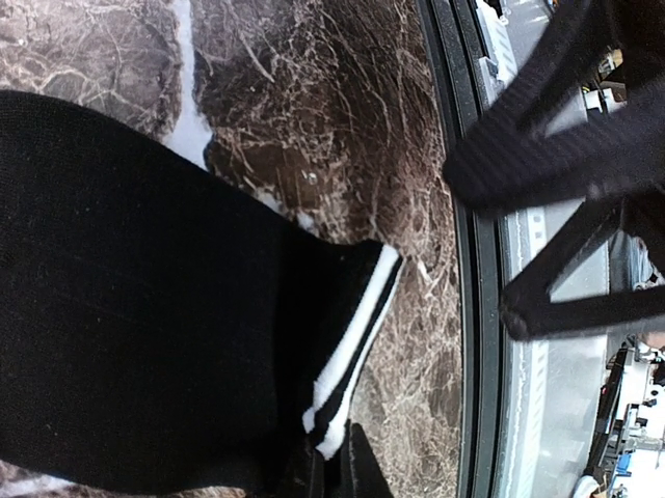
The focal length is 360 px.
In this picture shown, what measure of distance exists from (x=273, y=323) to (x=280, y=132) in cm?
5.2

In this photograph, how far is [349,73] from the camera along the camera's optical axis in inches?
4.50

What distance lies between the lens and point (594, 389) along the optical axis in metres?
0.397

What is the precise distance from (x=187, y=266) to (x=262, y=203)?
0.084 ft

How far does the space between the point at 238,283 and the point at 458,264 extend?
0.342ft

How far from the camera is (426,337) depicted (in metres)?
0.133

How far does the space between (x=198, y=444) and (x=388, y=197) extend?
0.315ft

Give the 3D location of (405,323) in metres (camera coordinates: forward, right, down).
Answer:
(0.125, 0.029, 0.026)

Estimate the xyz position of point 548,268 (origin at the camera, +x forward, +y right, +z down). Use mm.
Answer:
(90, 65, 5)

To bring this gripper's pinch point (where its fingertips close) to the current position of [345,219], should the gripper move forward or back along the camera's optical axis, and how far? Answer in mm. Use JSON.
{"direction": "forward", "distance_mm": 19}

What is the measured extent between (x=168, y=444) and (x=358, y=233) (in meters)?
0.081

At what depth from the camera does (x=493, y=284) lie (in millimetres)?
170

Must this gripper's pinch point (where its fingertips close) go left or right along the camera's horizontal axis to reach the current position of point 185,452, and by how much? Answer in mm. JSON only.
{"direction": "left", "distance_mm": 34}

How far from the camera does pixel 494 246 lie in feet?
0.565

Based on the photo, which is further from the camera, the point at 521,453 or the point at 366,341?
the point at 521,453

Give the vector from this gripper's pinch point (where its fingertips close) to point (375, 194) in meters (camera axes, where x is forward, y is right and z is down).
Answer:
(0.028, 0.015, -0.071)

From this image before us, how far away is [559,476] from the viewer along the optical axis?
0.301m

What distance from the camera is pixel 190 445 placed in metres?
0.069

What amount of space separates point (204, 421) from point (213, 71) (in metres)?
0.087

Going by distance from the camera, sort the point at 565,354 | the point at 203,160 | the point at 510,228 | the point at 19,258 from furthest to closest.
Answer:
the point at 565,354 > the point at 510,228 > the point at 203,160 > the point at 19,258

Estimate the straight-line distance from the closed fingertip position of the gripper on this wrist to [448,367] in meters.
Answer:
0.073

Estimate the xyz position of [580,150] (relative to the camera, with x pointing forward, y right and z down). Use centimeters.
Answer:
(4.3, 3.9, -1.5)

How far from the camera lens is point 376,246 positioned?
80 mm

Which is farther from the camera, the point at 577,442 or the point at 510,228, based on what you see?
the point at 577,442

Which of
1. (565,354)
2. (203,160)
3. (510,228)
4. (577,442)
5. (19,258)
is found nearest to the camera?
(19,258)

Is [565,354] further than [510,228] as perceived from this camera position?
Yes

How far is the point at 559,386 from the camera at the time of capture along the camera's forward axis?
253 mm
